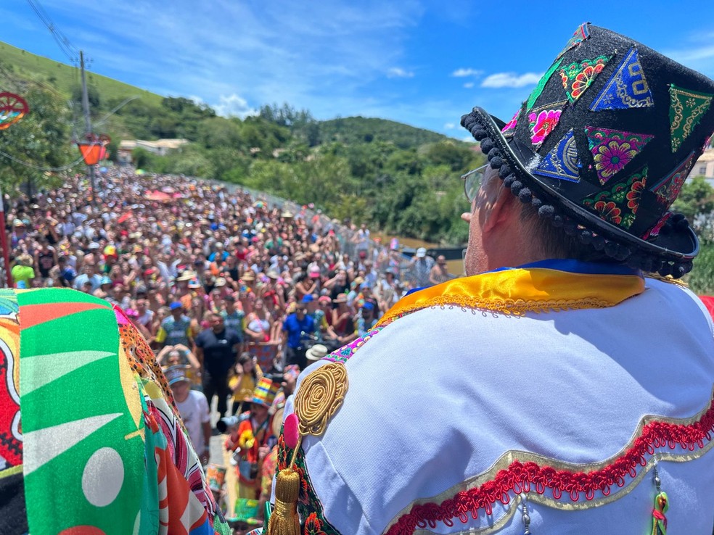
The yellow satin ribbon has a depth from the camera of 699 mm.
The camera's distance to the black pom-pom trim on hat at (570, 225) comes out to 702 mm.
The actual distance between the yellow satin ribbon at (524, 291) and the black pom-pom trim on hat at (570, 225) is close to 96 mm.
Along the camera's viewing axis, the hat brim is 694 mm out.
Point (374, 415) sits 637 mm from the camera.
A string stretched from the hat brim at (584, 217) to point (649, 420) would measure 236 mm.
